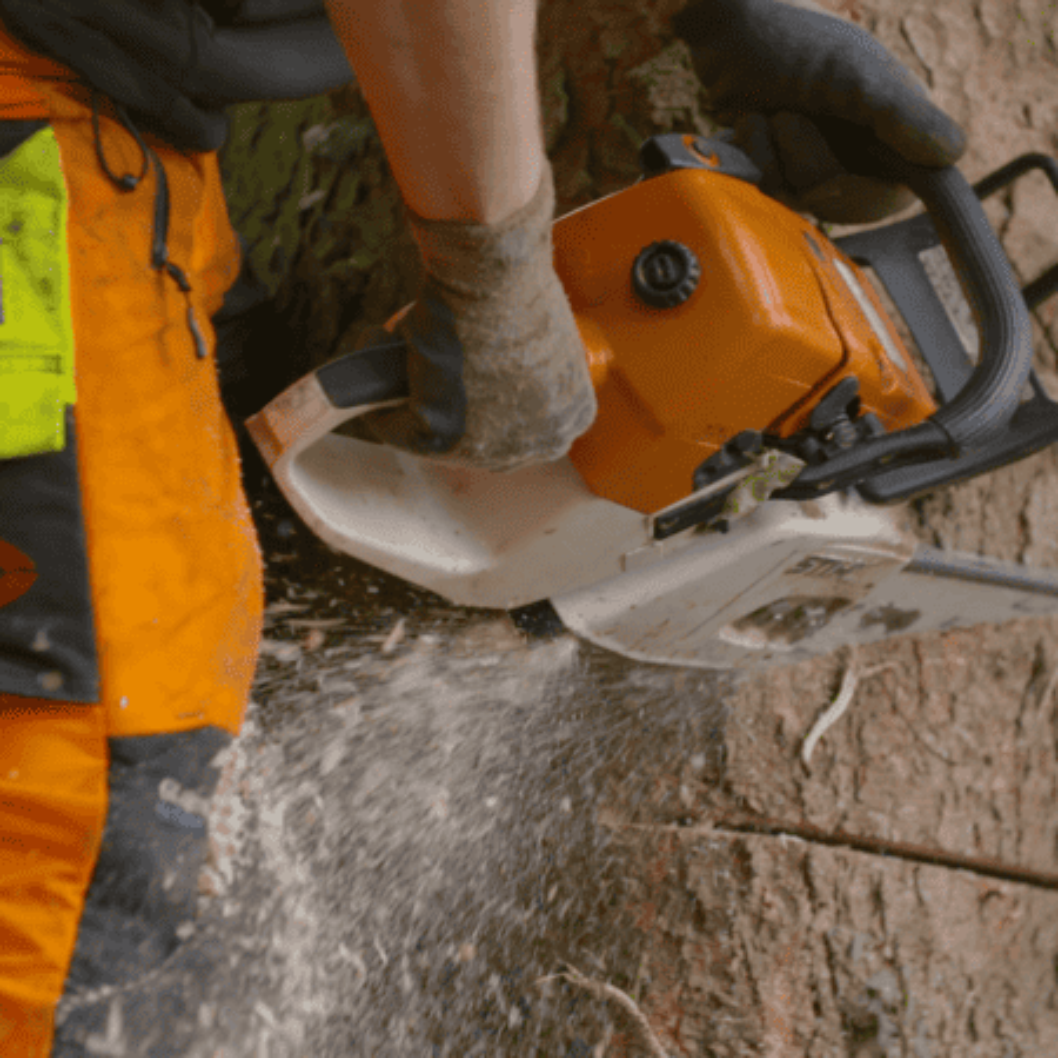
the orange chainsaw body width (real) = 7.3 inches
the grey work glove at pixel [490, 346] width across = 4.3 inches
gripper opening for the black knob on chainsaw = 1.5 inches
